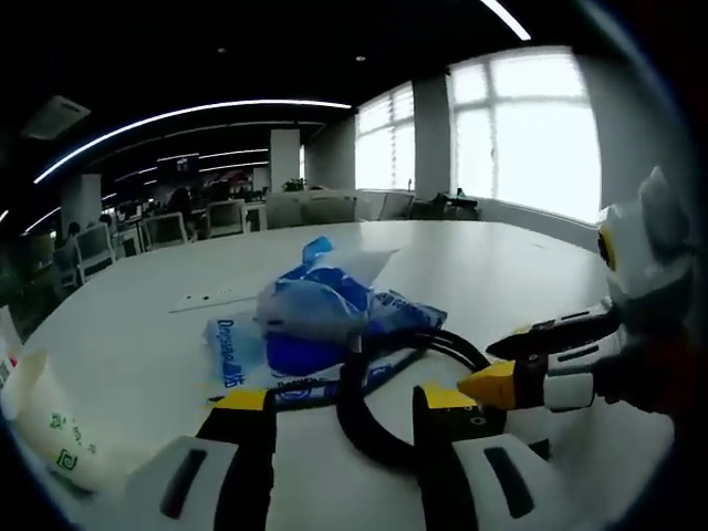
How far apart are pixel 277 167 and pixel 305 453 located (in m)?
5.62

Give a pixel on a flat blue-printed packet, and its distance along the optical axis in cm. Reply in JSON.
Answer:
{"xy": [227, 353], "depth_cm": 17.2}

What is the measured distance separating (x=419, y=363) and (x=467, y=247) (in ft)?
1.83

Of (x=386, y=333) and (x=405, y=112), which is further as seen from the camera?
(x=405, y=112)

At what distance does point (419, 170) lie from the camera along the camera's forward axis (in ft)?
9.55

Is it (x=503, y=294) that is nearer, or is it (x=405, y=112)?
(x=503, y=294)

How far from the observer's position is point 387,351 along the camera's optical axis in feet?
0.62

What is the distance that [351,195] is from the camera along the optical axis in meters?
1.09

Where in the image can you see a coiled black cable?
[353, 414]

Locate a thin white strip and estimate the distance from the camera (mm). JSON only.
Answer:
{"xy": [210, 299], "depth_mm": 302}

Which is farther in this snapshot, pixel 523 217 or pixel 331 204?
pixel 523 217

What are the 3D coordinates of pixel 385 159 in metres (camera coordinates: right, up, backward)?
(0.574, 2.062, -3.619)

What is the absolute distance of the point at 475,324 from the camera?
24.9cm

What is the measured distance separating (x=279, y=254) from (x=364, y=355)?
40.5 centimetres

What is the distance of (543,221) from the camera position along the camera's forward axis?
1.53 metres

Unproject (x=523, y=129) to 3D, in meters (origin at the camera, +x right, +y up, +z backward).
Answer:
(1.677, 1.463, -1.452)

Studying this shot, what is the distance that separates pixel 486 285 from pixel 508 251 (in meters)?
0.37

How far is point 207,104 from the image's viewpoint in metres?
2.63

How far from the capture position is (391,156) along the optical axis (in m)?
3.48

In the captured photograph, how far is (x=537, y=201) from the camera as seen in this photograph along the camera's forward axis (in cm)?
157.8

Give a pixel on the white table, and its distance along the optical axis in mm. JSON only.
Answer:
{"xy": [499, 266], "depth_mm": 474}
